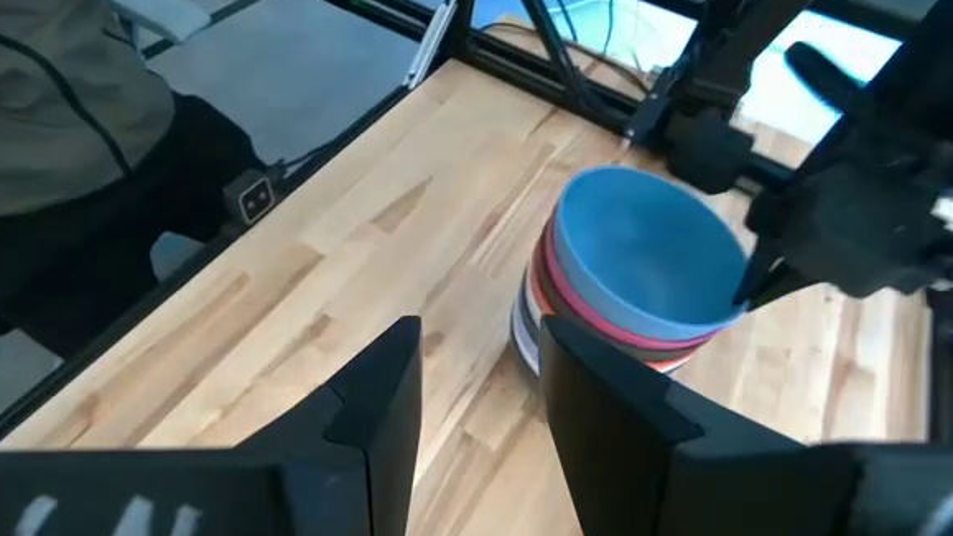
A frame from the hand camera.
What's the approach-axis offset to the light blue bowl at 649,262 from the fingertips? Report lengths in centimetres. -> 32.0cm.
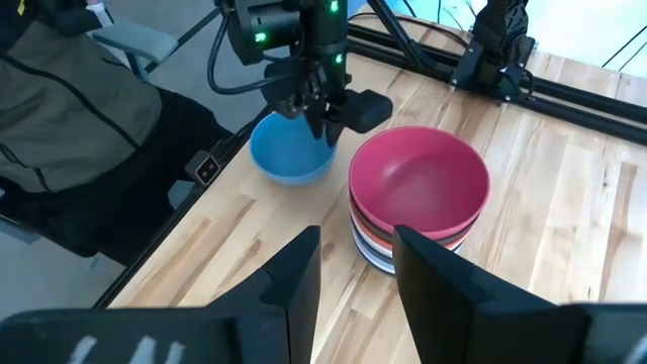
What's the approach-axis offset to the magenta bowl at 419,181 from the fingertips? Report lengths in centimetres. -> 29.0cm.
